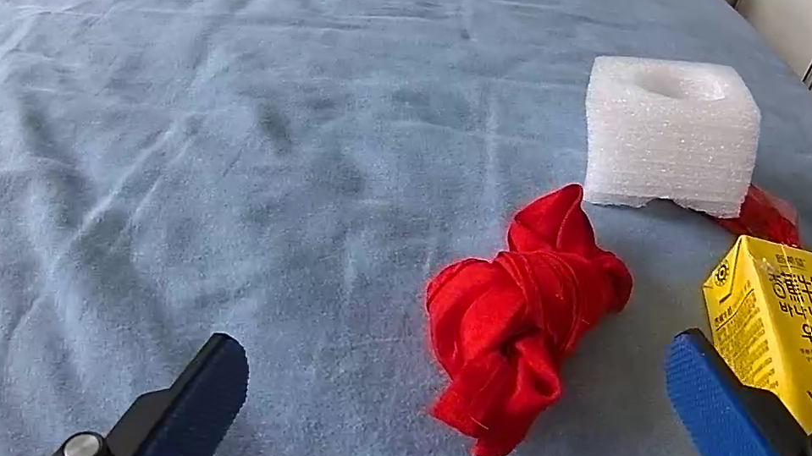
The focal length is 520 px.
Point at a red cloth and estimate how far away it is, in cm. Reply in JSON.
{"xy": [507, 320], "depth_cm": 15.6}
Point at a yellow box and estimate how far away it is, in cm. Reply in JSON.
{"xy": [776, 315], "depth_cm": 16.7}
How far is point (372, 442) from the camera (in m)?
0.150
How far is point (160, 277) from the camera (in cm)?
17.8
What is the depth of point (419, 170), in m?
0.254
